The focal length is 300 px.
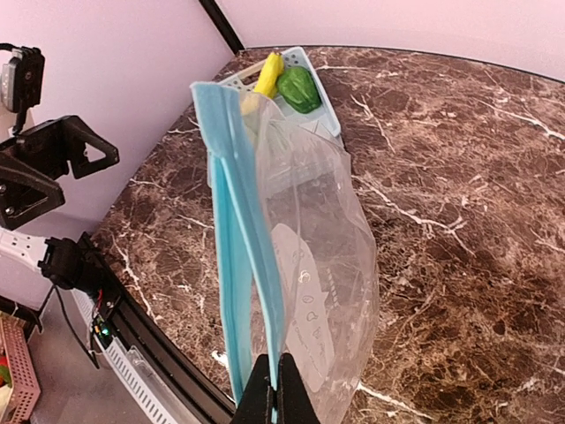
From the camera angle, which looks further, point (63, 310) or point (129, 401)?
point (63, 310)

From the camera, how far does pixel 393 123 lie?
459 millimetres

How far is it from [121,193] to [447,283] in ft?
2.404

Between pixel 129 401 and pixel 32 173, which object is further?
pixel 129 401

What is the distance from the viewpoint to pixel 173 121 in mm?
812

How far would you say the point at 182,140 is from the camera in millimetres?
702

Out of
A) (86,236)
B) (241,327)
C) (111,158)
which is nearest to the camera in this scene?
(241,327)

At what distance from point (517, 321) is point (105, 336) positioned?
65.7 cm

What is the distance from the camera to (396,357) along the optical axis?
295mm

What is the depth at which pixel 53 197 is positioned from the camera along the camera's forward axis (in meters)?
0.181

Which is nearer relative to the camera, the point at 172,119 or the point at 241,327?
the point at 241,327

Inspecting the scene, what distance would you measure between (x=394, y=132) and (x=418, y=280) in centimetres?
24.4

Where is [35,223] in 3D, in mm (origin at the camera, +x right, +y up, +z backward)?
(-584, -28, -581)

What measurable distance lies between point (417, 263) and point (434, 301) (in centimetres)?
5.3

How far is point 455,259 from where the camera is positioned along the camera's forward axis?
0.318 meters

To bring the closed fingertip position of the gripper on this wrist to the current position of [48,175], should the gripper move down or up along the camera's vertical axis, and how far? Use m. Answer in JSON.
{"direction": "up", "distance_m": 0.090}

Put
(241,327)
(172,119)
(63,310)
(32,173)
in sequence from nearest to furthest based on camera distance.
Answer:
(241,327) → (32,173) → (63,310) → (172,119)

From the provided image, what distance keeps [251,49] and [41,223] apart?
0.761 metres

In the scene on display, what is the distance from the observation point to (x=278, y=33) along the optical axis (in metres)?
0.740

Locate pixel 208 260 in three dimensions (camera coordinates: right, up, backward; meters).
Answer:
(-0.106, -0.077, -0.479)

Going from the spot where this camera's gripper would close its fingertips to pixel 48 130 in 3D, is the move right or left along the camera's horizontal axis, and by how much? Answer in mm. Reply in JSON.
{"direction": "left", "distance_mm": 217}

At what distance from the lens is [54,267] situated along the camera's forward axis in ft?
1.460

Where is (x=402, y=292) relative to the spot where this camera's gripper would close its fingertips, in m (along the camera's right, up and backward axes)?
(0.152, -0.043, -0.236)

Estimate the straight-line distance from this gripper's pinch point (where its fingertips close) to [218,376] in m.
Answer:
0.333

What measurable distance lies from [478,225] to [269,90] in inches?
16.63

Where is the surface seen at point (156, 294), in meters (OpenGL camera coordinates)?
(-0.205, -0.143, -0.488)

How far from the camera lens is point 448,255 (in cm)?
32.5
